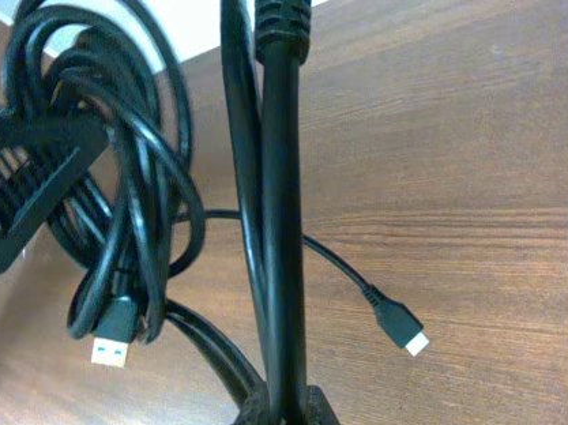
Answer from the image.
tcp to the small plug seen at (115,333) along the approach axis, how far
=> 8.0 cm.
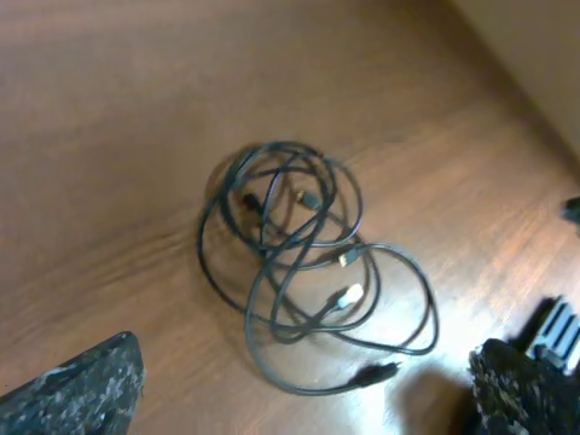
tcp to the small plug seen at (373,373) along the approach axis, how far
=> 23.2 cm.
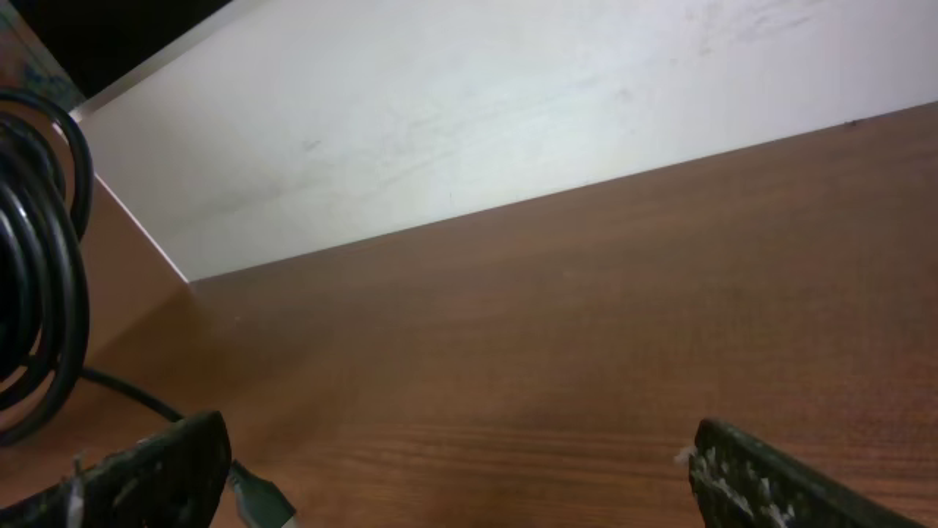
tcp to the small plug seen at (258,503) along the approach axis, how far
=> 9.6 cm.
